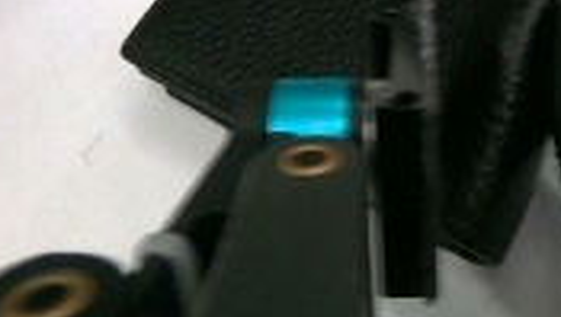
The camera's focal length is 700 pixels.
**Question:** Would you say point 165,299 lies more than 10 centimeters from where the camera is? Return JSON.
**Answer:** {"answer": false}

